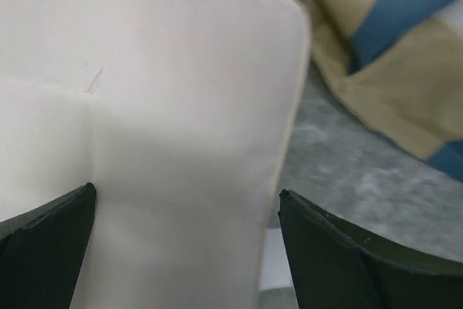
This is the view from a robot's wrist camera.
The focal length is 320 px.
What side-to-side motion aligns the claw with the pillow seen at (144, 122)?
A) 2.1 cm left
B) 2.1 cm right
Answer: A
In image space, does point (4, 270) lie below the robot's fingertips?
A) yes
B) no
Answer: A
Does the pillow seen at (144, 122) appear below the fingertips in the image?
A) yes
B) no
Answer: B
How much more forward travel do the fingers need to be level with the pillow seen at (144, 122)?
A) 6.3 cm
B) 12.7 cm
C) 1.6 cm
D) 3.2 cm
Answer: D
